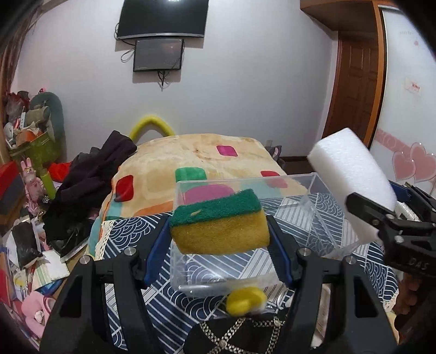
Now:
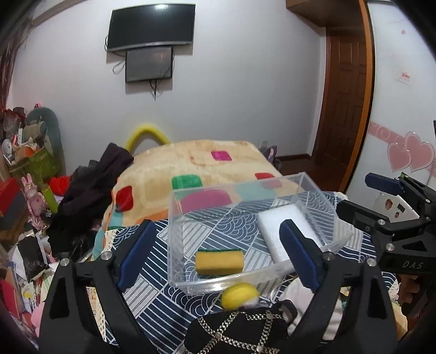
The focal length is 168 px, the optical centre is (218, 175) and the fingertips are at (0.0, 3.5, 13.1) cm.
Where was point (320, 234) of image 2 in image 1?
[330, 238]
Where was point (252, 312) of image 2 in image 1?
[258, 318]
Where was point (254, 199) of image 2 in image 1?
[261, 197]
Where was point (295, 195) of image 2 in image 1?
[305, 195]
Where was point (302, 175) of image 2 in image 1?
[314, 175]
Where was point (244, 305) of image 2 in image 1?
[251, 311]
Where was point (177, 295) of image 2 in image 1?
[177, 297]
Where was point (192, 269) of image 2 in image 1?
[194, 269]
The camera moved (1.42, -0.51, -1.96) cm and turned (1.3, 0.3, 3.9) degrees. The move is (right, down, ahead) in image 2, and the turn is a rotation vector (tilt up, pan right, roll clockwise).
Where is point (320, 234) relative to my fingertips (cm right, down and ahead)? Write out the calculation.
Same point in image 1: (330, 238)
Lens distortion: too large to triangulate
Depth by eye ≈ 24.6 cm
Right of the camera ≈ 18.2 cm
Down from the camera ≈ 10.4 cm
Offset = (right, down, depth) − fingertips = (18.2, 10.4, 24.6) − (0.0, 3.5, 13.1) = (18.2, 6.9, 11.5) cm
Would the fingertips close on that exact spot? no
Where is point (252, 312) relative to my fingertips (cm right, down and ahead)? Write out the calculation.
Same point in image 1: (258, 318)
Lens distortion: too large to triangulate
Depth by eye ≈ 14.9 cm
Right of the camera ≈ 4.0 cm
Down from the camera ≈ 16.5 cm
Offset = (right, down, depth) − fingertips = (4.0, 16.5, 14.9) − (0.0, 3.5, 13.1) = (4.0, 13.0, 1.8) cm
Would the fingertips close on that exact spot? no
